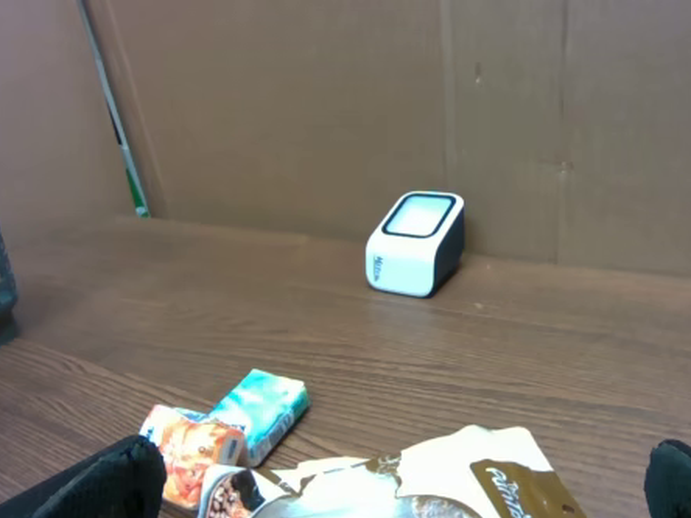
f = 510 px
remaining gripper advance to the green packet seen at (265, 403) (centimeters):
23
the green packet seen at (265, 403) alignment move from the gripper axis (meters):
left by 0.11, down by 0.17
